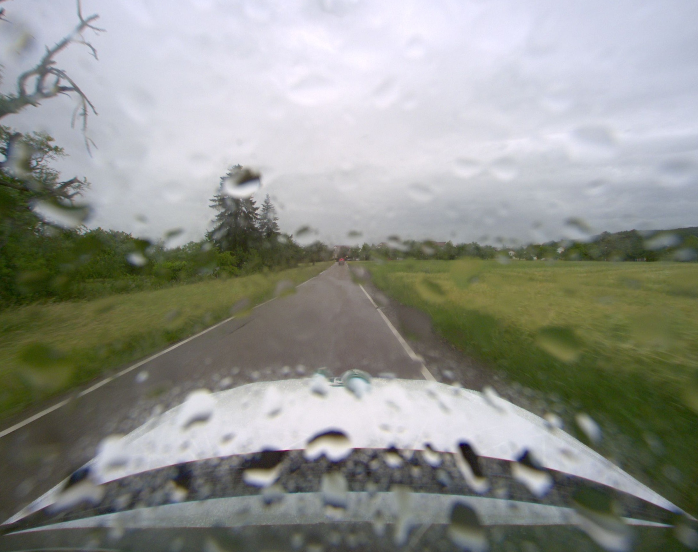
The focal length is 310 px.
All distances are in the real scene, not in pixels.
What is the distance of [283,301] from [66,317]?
21.7 ft

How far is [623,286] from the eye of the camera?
973 cm

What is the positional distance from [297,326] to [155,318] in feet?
11.2

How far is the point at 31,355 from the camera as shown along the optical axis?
4.57 metres

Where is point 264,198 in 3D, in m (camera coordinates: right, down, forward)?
(-15.90, -14.40, 56.63)

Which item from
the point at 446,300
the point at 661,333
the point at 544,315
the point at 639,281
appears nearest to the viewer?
the point at 661,333

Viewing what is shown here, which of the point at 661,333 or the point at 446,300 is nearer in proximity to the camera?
the point at 661,333

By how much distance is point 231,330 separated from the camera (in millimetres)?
7093

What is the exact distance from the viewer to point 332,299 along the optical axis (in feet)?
40.8

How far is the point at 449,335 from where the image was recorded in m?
6.04

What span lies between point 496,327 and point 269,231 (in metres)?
54.4

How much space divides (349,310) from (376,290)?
19.9 feet

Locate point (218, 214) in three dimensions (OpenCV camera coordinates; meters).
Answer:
(-22.24, -10.34, 51.26)

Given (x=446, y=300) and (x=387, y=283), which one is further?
(x=387, y=283)

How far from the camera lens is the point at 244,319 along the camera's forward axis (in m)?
8.54

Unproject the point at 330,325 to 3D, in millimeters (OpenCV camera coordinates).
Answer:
(-460, 1169, 7449)

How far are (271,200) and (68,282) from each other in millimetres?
45120

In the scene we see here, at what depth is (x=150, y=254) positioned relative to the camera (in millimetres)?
51631

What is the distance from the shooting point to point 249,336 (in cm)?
663

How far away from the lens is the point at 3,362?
4.49 m

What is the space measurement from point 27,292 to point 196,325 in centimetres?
1004

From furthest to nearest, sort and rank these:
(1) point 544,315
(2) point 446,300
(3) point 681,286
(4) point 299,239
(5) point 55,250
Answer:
(4) point 299,239, (5) point 55,250, (3) point 681,286, (2) point 446,300, (1) point 544,315

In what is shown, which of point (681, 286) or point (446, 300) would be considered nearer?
point (446, 300)
